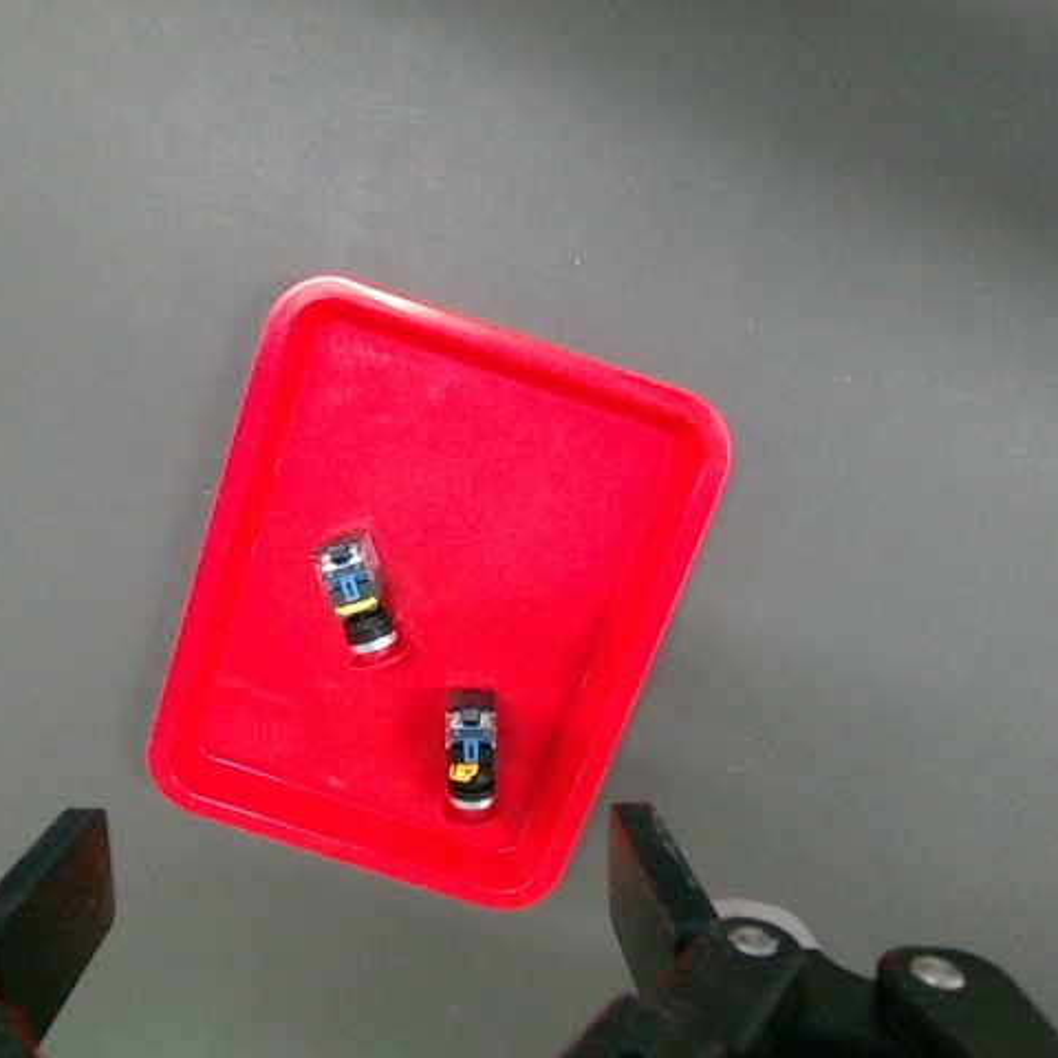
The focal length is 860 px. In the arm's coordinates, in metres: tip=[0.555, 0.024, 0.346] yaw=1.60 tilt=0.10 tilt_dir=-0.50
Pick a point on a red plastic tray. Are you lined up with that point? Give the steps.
Red plastic tray: at (530, 483)
Where the gripper would land: (430, 539)
Offset right in the image: about 0.059 m
Offset up in the image: about 0.032 m
Image right, in the arm's axes = (cos(yaw), sin(yaw)) = (cos(1.60), sin(1.60)) = (-0.029, 1.000)
Image up, in the arm's axes = (-sin(yaw), cos(yaw)) = (-1.000, -0.029)
Move = offset right * image right + offset up * image up = 0.059 * (-0.029, 1.000) + 0.032 * (-1.000, -0.029) = (-0.034, 0.058) m
New position = tip + move = (0.555, 0.024) + (-0.034, 0.058) = (0.521, 0.082) m
Length of the move = sqrt((-0.034)^2 + 0.058^2) = 0.067 m
Lined up (within 0.02 m)? 0.067 >= 0.02, so no
